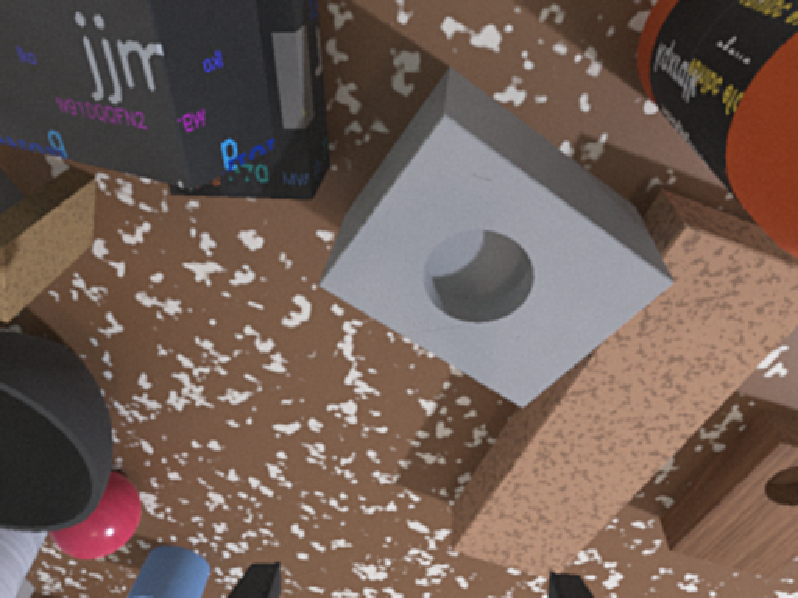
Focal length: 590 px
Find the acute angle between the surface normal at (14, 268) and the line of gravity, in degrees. 90
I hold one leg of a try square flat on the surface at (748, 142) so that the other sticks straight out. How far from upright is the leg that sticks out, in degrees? 90
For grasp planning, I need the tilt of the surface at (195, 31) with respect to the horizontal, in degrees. 68
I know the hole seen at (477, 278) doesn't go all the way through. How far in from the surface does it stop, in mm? 12
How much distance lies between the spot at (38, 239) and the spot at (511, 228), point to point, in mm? 151
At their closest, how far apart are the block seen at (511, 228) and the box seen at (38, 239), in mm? 93
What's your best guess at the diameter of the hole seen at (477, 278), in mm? 31
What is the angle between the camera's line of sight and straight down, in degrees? 35
